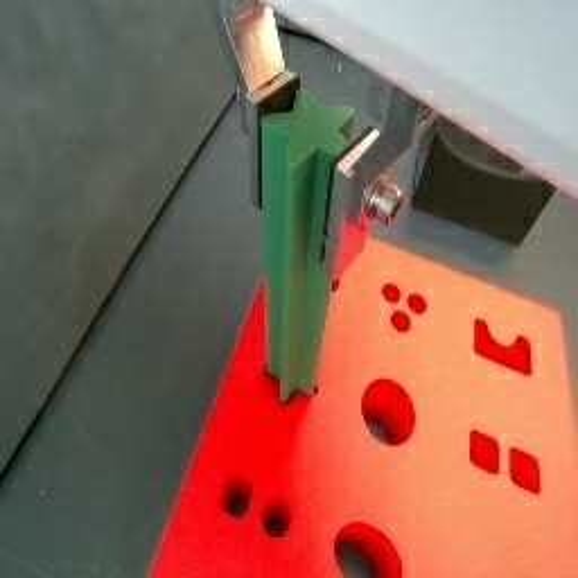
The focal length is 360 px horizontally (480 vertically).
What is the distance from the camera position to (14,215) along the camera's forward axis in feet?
0.886

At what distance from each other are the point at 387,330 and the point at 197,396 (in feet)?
0.507

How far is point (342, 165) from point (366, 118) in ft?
1.312

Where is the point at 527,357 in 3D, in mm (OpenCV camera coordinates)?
(184, 37, 263)

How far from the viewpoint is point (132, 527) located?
24.2cm

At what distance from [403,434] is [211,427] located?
0.133 meters

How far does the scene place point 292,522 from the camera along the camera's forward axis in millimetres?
203

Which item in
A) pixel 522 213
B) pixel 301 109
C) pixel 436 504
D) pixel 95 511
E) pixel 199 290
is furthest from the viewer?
pixel 522 213

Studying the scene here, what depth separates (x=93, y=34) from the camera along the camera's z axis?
0.332m

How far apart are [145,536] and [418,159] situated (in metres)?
0.393

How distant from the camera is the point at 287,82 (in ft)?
0.425

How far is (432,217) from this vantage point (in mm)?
393

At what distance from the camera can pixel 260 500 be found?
208 mm

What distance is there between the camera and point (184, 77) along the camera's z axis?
1.336ft

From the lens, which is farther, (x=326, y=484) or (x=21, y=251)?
(x=21, y=251)

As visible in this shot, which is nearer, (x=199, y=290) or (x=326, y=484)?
(x=326, y=484)

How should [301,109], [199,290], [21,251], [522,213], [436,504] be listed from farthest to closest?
[522,213] > [199,290] > [21,251] > [436,504] > [301,109]

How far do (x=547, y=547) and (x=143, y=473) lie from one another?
0.261 meters

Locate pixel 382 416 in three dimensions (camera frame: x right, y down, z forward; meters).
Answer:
(0.077, 0.072, 0.270)

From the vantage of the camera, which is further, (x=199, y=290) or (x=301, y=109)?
(x=199, y=290)

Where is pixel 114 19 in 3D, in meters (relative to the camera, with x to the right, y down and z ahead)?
(-0.168, -0.204, 0.349)

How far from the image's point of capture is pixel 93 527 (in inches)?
9.48

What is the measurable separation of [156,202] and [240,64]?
0.275m
